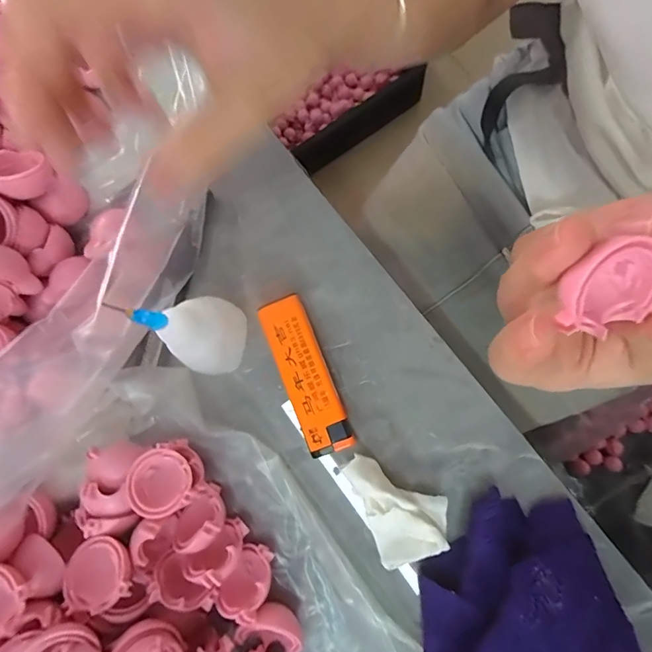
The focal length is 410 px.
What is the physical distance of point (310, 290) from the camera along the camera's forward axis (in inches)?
8.65

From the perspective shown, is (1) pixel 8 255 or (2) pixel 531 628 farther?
(1) pixel 8 255

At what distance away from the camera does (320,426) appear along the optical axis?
0.649 ft

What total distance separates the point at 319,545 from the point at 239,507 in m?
0.045

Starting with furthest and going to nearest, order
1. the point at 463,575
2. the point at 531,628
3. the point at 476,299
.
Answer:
the point at 476,299 > the point at 463,575 > the point at 531,628

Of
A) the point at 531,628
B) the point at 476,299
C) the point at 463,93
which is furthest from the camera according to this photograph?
the point at 463,93

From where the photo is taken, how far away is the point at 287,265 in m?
0.222

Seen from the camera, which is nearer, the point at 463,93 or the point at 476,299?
the point at 476,299

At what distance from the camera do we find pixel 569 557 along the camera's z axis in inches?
6.92

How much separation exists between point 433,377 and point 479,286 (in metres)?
0.193

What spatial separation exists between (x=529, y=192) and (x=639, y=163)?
0.252 feet

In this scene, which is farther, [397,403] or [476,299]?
[476,299]

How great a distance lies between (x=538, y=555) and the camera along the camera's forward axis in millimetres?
176

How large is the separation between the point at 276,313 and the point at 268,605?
135mm

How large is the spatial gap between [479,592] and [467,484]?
0.146 feet

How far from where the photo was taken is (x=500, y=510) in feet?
0.632

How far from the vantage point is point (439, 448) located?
20.3 centimetres

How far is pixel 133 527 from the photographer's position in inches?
7.69

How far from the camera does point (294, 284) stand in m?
0.221

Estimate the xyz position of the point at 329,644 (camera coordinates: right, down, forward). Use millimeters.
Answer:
(2, 152, 195)

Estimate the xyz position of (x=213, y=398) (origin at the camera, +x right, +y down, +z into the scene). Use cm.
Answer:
(-6.0, 3.8, 21.6)

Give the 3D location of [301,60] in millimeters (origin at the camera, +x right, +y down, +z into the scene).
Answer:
(-10, -113, 174)

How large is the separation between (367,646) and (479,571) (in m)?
0.064
